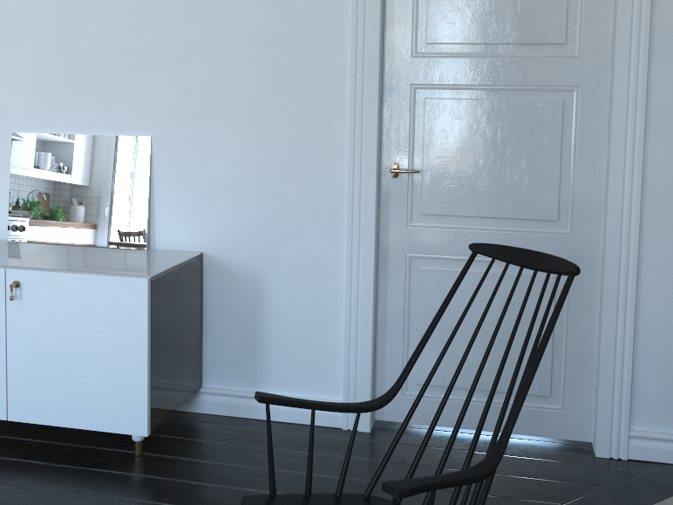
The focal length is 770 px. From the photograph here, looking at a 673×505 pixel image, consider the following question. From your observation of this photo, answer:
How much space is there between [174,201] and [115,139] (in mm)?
391

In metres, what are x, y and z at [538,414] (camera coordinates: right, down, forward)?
(0.85, 0.67, 3.31)

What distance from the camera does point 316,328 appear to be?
3393mm

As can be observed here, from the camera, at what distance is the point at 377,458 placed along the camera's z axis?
3.15 meters

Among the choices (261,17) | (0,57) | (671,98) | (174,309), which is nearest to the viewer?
(671,98)

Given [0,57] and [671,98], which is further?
[0,57]

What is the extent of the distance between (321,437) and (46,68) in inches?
80.7

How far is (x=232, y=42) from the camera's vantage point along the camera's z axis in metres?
3.25

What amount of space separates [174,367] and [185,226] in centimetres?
644

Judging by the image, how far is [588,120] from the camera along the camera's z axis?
10.0 ft

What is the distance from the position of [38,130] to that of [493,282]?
2163mm

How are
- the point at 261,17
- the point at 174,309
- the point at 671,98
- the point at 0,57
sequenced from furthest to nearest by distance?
the point at 174,309, the point at 0,57, the point at 261,17, the point at 671,98

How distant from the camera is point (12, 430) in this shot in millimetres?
3337

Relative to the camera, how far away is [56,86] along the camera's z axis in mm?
3452

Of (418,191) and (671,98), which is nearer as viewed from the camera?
(671,98)

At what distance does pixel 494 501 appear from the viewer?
2840 millimetres

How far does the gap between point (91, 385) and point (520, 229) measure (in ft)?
5.97

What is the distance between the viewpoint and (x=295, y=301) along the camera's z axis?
339 cm

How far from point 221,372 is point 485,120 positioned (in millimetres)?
1609

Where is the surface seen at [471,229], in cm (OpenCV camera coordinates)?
(57, -10, 323)

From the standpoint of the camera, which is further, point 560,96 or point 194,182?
point 194,182

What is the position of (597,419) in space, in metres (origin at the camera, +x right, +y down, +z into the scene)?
(1.05, 0.67, 3.18)

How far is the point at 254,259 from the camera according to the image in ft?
11.1
